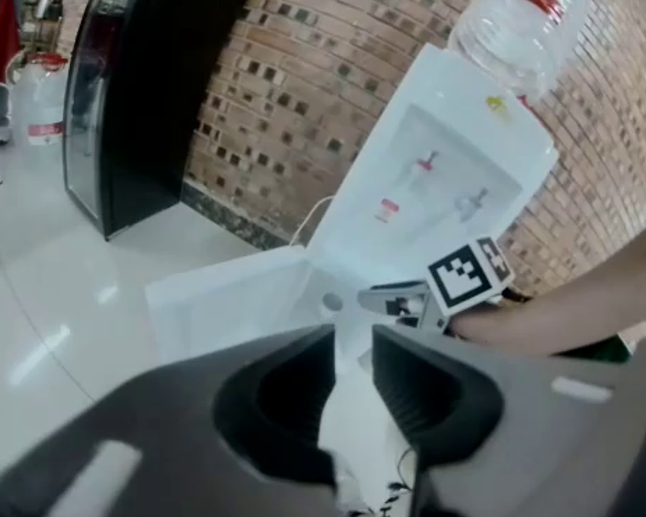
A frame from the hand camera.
<question>What's the camera's distance to the dispenser located at 449,165, in cm? Return JSON.</question>
<answer>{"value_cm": 26.8}</answer>
<question>What distance separates pixel 342,279 from the camera, in cm? Return JSON.</question>
<answer>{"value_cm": 44.1}</answer>
<question>How far are pixel 275,237 and pixel 500,268 from each other, in cm? Return JSON.</question>
<answer>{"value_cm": 82.9}</answer>
<question>Which of the two, pixel 500,268 or pixel 511,236, is further from the camera? Return JSON.</question>
<answer>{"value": "pixel 511,236"}</answer>
<question>From the camera, how far is pixel 275,237, in cm? Return JSON.</question>
<answer>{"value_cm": 90.1}</answer>
<question>Would pixel 240,204 be more than 200 centimetres from the camera in this shot? Return JSON.</question>
<answer>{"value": false}</answer>
<question>distance camera pixel 190,233
In cm, please. Return JSON.</question>
<answer>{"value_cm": 82.7}</answer>
